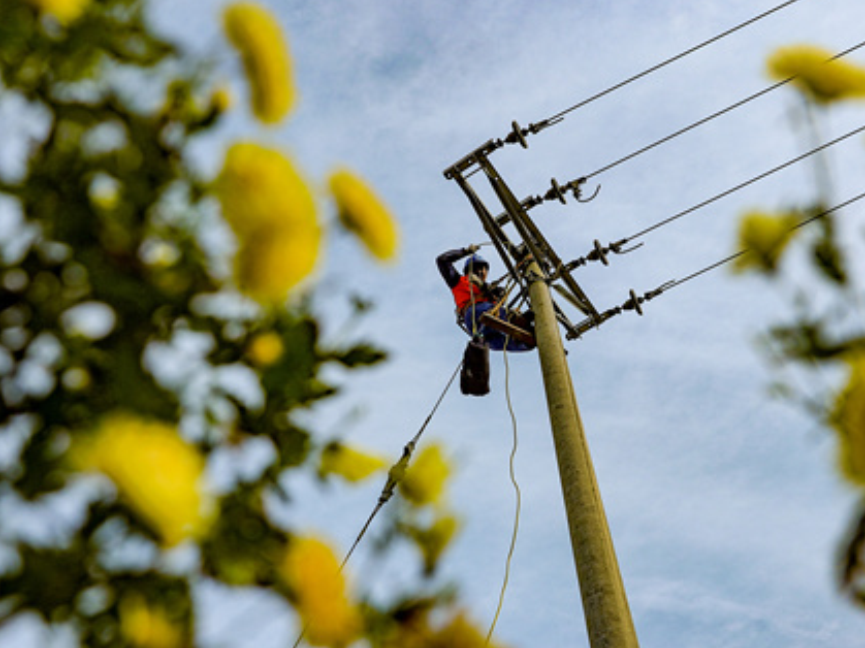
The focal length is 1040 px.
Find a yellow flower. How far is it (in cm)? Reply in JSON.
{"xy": [269, 221], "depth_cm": 41.5}
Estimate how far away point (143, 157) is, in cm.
45.2
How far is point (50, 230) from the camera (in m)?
0.436
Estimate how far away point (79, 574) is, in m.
0.402
